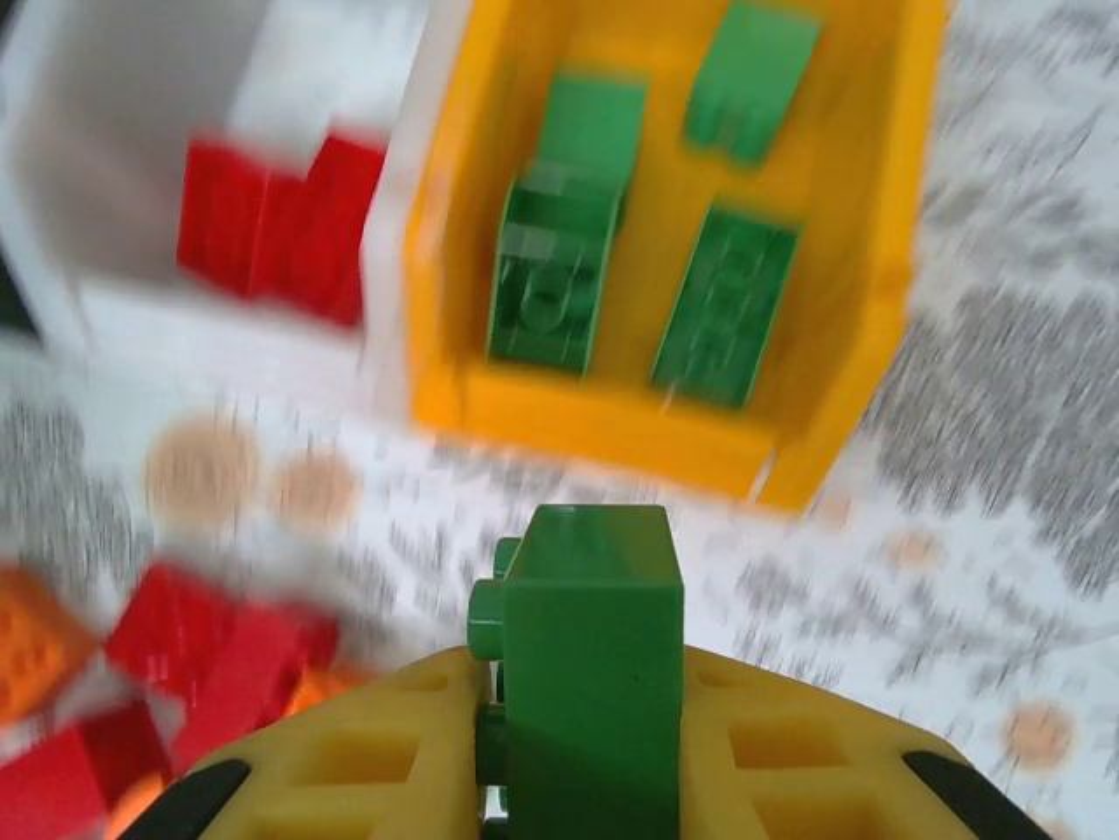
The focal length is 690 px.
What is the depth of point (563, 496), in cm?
23.3
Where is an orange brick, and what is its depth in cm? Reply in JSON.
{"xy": [44, 643], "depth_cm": 21.2}
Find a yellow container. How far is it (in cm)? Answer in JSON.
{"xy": [841, 170], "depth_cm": 20.7}
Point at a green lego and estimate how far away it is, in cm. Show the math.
Position in the image: (712, 345)
Edges: (697, 396), (752, 221)
Span in the image = sqrt((752 - 697)^2 + (396 - 221)^2) = 183 px
Real span ≈ 5.9 cm
Distance = focal length * real span / span in the image = 690 * 5.9 / 183 = 22.2 cm
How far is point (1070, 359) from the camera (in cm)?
23.4
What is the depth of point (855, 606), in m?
0.223
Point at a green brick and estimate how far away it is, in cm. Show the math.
Position in the image: (581, 622)
Edges: (504, 672), (682, 672)
Span in the image = 682 - 504 = 178 px
Real span ≈ 1.8 cm
Distance = focal length * real span / span in the image = 690 * 1.8 / 178 = 7.0 cm
